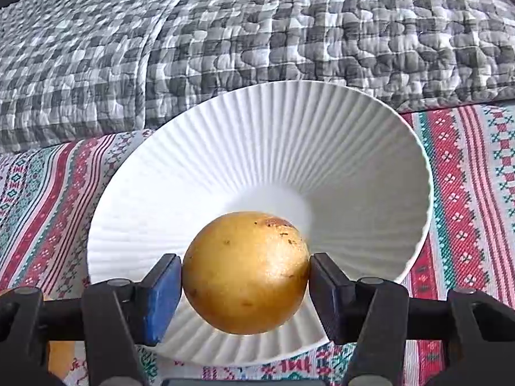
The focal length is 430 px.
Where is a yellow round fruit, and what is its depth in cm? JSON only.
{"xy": [246, 262], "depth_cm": 13.7}
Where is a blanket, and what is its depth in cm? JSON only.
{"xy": [417, 8], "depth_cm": 30.7}
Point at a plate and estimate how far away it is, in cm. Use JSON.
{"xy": [315, 155], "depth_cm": 27.6}
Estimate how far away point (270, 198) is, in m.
0.280
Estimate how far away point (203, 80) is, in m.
0.353
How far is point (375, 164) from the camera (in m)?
0.243
